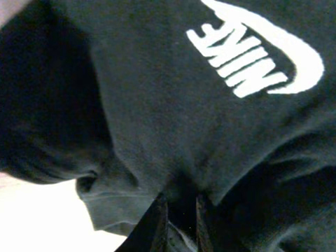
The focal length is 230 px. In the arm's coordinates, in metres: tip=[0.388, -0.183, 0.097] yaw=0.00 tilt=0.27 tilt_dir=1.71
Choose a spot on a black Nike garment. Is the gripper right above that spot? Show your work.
Black Nike garment: pixel (240, 105)
Going straight down, the gripper lands at: (183, 189)
Error right in the picture ≈ 0.024 m
Error up in the picture ≈ 0.042 m
Picture right, in the arm's axes = (cos(yaw), sin(yaw)) = (cos(0.00), sin(0.00)) = (1.000, 0.000)
Picture up, in the arm's axes = (-sin(yaw), cos(yaw)) = (0.000, 1.000)
Move = error right · picture right + error up · picture up = 0.024 · (1.000, 0.000) + 0.042 · (0.000, 1.000) = (0.024, 0.042) m
Goal = tip + move = (0.388, -0.183) + (0.024, 0.042) = (0.412, -0.141) m
Length of the move = √(0.024² + 0.042²) = 0.048 m
Lined up (within 0.02 m)? 0.048 ≥ 0.02, so no
